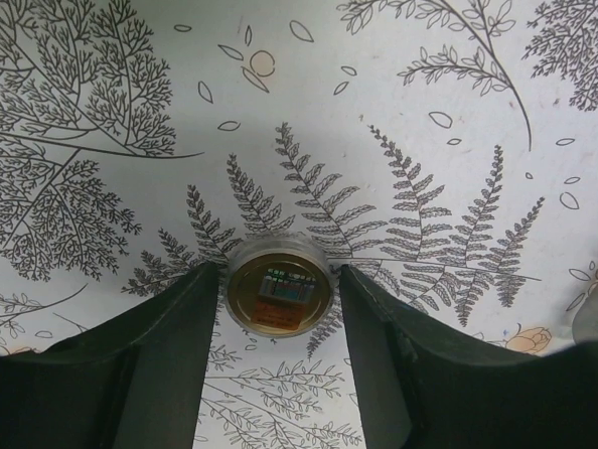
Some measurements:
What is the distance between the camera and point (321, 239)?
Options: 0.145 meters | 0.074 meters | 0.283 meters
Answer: 0.145 meters
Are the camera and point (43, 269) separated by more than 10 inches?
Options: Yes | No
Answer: No
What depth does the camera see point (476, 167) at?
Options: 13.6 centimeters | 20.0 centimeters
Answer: 13.6 centimeters
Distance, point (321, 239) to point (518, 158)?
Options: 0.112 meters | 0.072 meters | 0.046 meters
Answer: 0.072 meters
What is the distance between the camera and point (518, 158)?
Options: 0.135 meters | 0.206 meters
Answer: 0.135 meters
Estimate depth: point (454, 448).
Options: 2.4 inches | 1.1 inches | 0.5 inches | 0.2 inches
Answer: 2.4 inches
